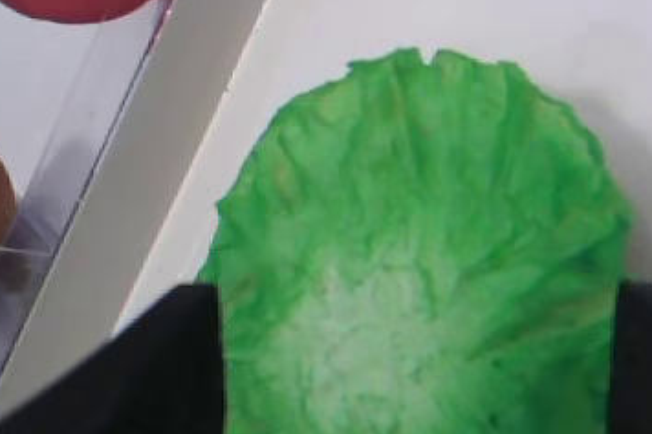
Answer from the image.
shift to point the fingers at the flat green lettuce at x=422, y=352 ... right by 2mm and down by 37mm
